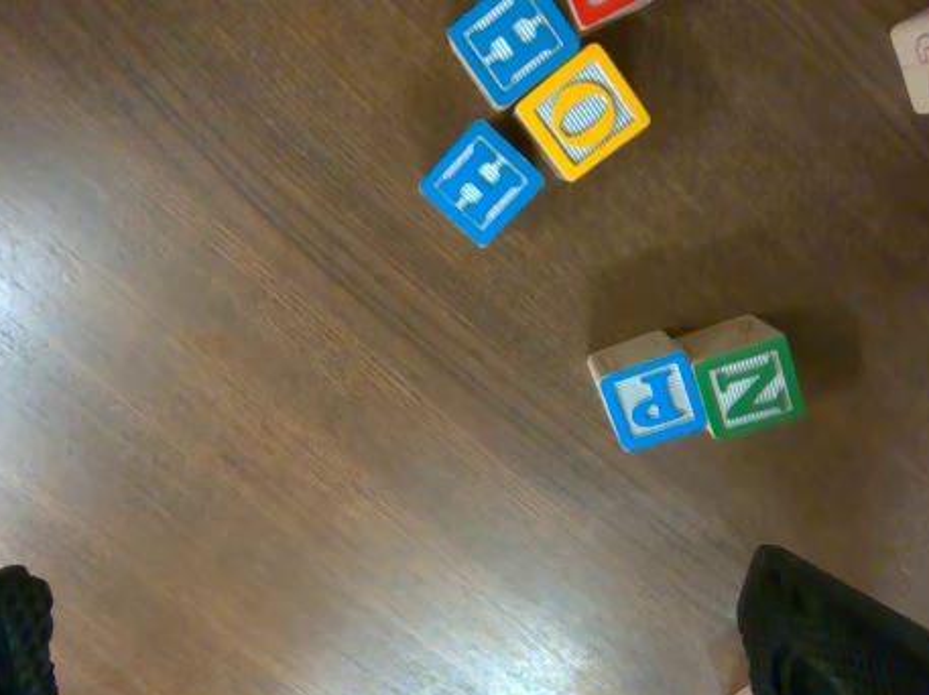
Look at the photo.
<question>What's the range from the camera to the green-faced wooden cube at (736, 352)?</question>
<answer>About 21.7 cm from the camera.</answer>
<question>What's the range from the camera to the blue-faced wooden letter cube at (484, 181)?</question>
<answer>About 21.5 cm from the camera.</answer>
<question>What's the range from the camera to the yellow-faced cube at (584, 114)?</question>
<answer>About 20.5 cm from the camera.</answer>
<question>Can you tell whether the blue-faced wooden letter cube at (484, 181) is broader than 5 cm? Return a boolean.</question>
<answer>false</answer>
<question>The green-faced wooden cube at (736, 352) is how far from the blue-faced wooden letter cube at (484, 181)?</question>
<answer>Best guess: 10.1 cm.</answer>
